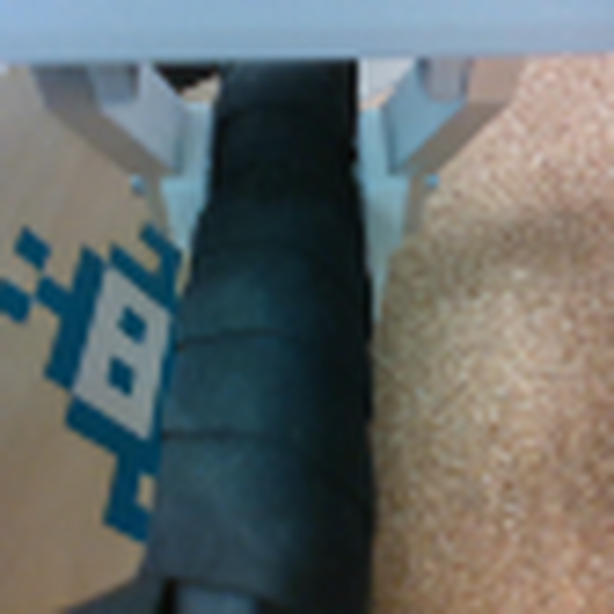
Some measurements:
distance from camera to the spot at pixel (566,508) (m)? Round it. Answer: 0.23
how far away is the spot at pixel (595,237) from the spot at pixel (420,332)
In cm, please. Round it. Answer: 7
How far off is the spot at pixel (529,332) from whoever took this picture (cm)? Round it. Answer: 27
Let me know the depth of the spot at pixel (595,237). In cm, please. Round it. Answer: 27
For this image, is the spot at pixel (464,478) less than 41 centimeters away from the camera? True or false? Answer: true
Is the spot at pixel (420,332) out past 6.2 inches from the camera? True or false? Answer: true
